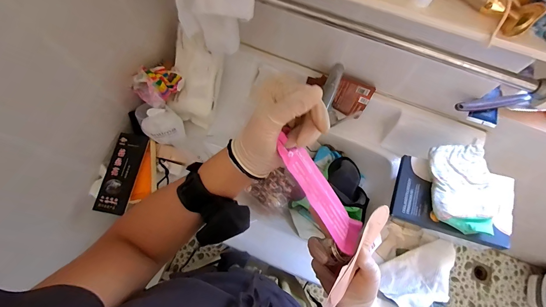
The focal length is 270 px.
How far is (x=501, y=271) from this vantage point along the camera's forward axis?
4.300ft

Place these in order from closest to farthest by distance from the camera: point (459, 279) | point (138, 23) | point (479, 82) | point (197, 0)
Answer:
point (197, 0) → point (479, 82) → point (138, 23) → point (459, 279)

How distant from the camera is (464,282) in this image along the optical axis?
1274 mm

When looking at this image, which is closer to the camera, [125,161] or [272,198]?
[125,161]

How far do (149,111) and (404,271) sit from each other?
2.100 ft

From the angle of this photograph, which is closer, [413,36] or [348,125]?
[413,36]

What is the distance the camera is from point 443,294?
1.784 feet

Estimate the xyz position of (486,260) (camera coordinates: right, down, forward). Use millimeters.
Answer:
(1086, 546, 1349)

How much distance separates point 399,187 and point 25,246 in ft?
2.453

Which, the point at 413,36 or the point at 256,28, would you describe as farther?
the point at 256,28

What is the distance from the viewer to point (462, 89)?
550 mm

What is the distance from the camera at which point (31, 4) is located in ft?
1.137

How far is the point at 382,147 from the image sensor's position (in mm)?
699

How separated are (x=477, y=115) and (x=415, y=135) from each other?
0.131 m

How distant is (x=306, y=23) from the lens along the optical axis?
2.108 feet

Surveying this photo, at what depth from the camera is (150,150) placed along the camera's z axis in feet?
2.012

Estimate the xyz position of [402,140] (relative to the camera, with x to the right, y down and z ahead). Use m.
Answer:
(0.331, -0.034, 0.680)

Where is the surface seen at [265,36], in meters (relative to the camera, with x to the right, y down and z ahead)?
(-0.018, -0.292, 0.661)

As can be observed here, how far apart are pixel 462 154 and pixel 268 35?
51.3cm

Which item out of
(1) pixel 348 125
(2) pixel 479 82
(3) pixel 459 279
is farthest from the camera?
(3) pixel 459 279

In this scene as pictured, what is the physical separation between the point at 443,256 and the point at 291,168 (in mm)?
503

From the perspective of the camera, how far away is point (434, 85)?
1.906ft

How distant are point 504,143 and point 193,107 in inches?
29.92
